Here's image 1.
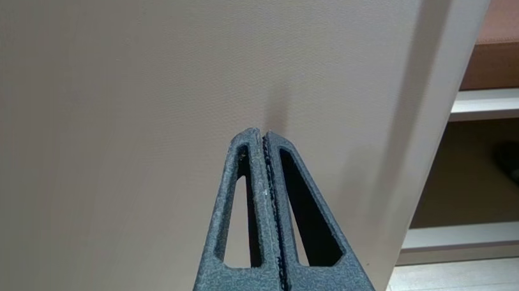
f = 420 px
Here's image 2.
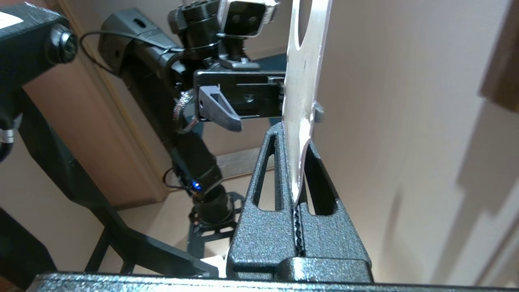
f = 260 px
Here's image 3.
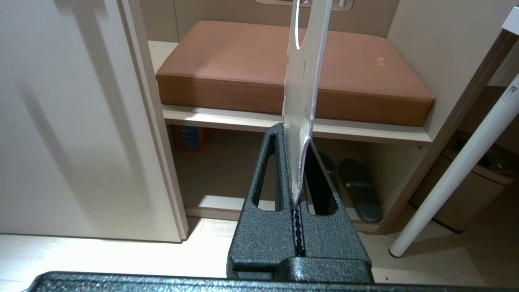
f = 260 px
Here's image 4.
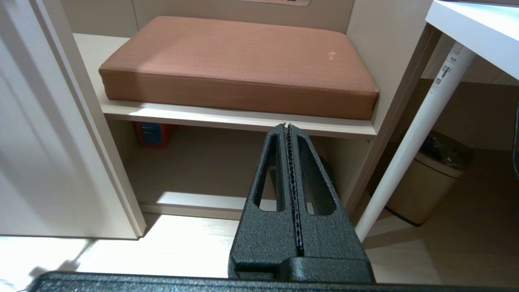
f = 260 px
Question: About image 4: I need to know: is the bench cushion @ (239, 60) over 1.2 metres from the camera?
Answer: no

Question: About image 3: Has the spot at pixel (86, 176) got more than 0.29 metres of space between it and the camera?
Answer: yes

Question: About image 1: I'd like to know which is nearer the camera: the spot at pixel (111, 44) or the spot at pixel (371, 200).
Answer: spot at pixel (111, 44)

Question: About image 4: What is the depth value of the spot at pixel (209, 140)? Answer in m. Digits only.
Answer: 1.117

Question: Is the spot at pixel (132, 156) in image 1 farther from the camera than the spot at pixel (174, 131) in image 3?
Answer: no

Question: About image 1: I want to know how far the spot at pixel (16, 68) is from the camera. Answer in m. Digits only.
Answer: 0.420

